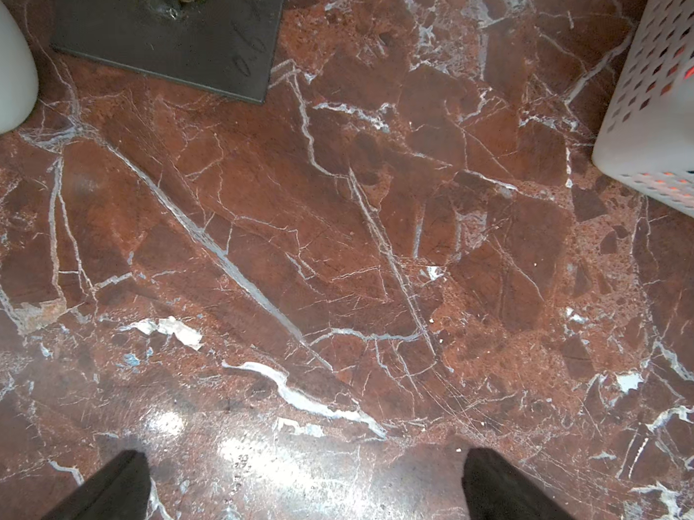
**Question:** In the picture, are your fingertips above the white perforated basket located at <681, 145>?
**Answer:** no

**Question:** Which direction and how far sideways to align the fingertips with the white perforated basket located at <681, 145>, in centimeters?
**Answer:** right: 19.8 centimeters

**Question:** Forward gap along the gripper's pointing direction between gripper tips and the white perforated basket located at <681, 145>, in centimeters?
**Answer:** 12.2 centimeters

